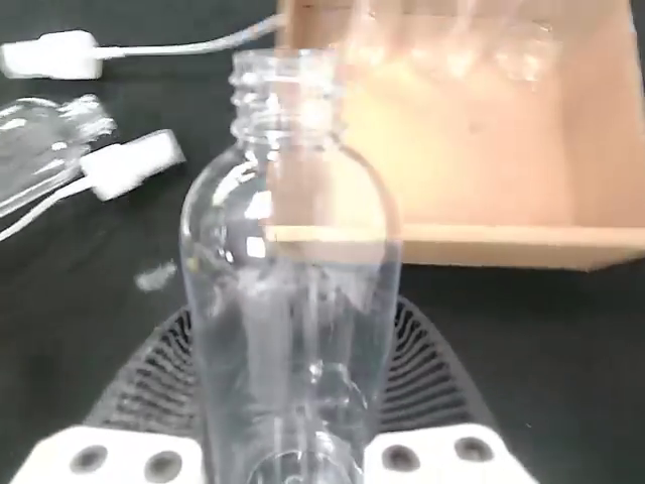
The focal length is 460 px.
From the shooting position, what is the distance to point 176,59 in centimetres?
24.3

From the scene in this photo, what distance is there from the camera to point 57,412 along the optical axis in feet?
0.665

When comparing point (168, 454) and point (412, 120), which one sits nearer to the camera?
point (168, 454)

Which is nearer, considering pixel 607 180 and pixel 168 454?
pixel 168 454

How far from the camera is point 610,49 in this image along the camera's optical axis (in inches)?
7.98

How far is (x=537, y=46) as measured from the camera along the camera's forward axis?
0.803 ft

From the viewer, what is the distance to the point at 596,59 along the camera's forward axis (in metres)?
0.213

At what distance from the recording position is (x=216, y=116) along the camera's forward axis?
23.5 cm

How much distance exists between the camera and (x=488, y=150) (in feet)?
0.769

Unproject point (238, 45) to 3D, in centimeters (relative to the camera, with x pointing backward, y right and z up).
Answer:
(-24.7, -4.2, 10.3)

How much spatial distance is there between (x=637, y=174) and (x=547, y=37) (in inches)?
4.09

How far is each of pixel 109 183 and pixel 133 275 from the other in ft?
0.153

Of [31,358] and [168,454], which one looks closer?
[168,454]

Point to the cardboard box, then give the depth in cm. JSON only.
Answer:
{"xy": [474, 150], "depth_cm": 23.5}

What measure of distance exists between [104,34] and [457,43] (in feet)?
0.622

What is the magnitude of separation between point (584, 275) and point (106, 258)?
229 millimetres

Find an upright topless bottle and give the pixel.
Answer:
(289, 252)

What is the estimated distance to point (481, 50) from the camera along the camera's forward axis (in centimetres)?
24.4

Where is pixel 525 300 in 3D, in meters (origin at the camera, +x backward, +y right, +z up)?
(-0.219, 0.100, -0.030)
